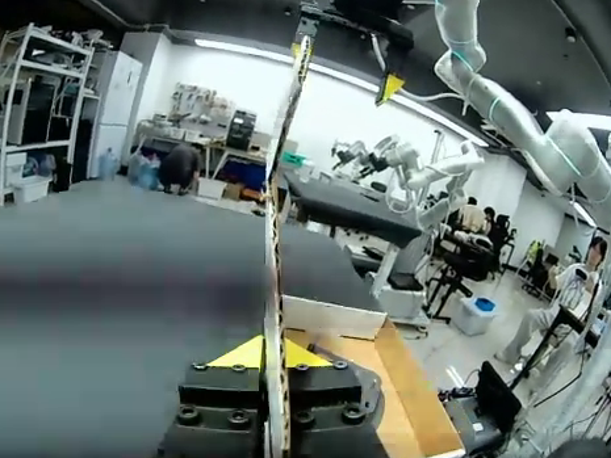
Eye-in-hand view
Along the camera's viewing axis, the spot at x=238, y=166 is 14ft out.
